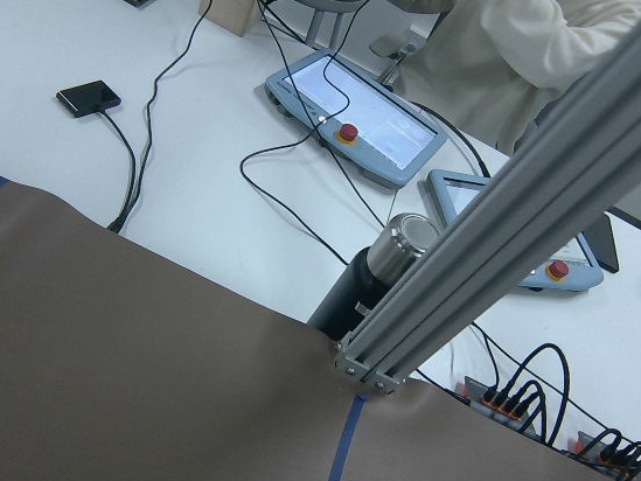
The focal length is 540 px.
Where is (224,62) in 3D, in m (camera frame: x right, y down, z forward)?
(-0.167, -0.310, 0.950)

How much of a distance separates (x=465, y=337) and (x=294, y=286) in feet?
0.848

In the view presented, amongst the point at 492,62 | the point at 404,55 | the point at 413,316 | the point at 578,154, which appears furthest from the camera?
the point at 404,55

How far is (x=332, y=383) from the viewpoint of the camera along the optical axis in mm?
517

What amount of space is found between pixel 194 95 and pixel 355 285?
501mm

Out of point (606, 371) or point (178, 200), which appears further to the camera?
point (606, 371)

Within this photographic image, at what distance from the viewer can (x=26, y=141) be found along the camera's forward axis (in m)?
0.687

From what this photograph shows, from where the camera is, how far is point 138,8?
0.946 m

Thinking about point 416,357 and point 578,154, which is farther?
point 416,357

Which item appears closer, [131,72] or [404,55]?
[131,72]

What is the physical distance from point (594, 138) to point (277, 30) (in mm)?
876

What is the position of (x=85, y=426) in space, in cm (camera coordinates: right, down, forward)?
(-18.1, 14.4, 41.2)

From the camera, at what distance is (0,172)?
645 millimetres

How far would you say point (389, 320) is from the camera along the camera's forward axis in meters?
0.465

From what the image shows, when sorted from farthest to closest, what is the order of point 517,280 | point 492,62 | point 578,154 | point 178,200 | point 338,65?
point 492,62 → point 338,65 → point 178,200 → point 517,280 → point 578,154

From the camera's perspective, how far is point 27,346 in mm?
432

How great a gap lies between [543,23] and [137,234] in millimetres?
841

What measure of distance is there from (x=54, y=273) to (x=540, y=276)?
2.329 ft

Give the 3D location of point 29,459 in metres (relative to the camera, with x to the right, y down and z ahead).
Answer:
(-0.210, 0.158, 0.384)

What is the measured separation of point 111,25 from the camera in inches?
35.08

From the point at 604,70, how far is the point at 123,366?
407mm

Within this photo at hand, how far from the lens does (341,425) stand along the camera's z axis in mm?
495

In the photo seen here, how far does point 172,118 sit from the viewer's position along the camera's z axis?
0.817 m
